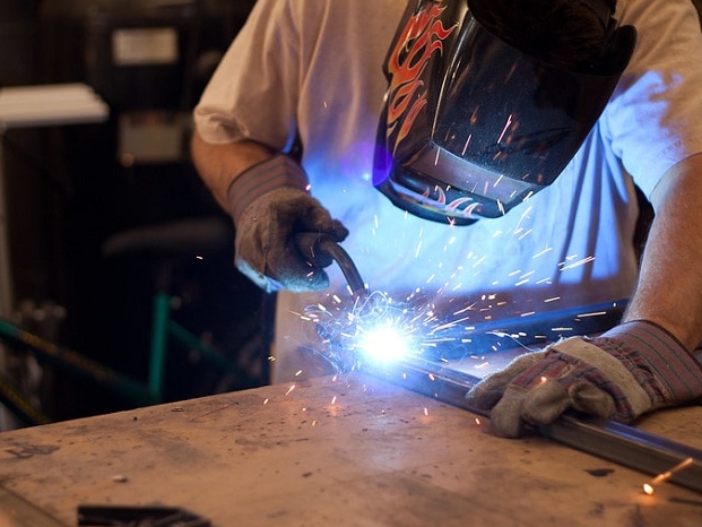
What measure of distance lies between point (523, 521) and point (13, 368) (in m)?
2.85

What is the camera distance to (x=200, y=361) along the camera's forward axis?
414 centimetres

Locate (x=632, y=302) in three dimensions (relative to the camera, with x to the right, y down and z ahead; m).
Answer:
(0.40, 0.06, 1.53)

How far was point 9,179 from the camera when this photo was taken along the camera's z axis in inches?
159

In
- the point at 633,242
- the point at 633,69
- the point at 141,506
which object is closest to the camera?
the point at 141,506

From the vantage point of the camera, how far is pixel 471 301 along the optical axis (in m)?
1.88

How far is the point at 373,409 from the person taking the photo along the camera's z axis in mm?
1363

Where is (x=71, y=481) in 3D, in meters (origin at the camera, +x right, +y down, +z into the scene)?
(-0.29, 0.23, 1.13)

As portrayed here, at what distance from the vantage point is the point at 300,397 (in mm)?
1408

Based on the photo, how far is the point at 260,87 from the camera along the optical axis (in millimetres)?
1897

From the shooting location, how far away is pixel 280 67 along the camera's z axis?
191 cm

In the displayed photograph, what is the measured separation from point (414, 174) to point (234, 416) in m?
0.38

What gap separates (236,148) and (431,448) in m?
0.85

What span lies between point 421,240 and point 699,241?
496 millimetres

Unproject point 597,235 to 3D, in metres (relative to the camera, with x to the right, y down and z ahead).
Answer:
(0.45, -0.05, 1.96)

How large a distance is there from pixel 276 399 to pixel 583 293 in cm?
79

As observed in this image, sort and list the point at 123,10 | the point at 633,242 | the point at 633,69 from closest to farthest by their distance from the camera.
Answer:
the point at 633,69 → the point at 633,242 → the point at 123,10

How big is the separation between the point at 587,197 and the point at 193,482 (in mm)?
1049

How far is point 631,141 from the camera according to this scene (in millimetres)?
1765

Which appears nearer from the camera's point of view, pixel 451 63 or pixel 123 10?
pixel 451 63

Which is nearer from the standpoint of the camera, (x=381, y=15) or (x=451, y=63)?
(x=451, y=63)

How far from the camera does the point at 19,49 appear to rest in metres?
4.46
